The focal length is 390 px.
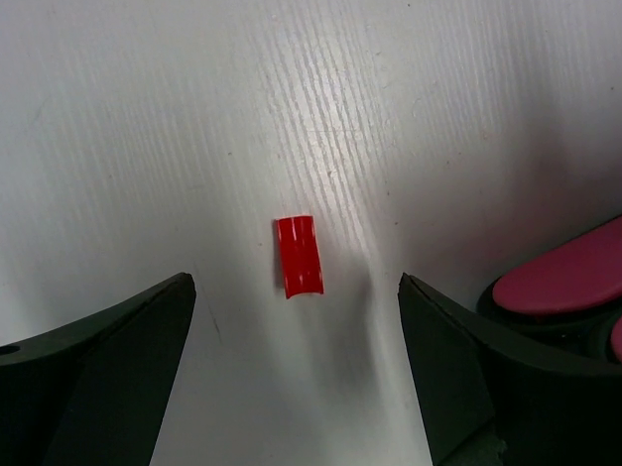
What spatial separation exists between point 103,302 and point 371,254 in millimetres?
119

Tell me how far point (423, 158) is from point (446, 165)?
12 millimetres

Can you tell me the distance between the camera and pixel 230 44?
0.162m

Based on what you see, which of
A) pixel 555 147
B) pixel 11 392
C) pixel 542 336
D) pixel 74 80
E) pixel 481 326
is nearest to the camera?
pixel 11 392

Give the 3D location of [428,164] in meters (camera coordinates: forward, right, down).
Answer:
(0.177, 0.053, -0.031)

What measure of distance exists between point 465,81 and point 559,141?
5.5 centimetres

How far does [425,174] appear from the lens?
0.581 ft

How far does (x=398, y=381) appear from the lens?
0.608ft

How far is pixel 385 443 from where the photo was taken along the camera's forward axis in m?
0.188

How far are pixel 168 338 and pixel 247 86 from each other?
0.105 m

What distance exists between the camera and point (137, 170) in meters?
0.162

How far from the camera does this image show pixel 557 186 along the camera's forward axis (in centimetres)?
18.6

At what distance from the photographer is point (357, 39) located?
16.8 cm

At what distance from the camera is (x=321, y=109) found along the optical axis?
0.169 metres

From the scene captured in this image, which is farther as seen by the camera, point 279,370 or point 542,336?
point 279,370

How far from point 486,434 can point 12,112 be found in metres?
0.194

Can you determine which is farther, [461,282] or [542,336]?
[461,282]

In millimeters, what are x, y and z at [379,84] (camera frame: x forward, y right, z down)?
(171, 30, -65)

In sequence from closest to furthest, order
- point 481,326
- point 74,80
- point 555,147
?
1. point 481,326
2. point 74,80
3. point 555,147

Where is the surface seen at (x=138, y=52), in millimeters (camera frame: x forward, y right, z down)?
(158, -70, -73)

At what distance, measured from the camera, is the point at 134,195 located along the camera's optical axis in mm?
163

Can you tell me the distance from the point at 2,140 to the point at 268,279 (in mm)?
121

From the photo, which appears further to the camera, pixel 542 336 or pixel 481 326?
pixel 542 336
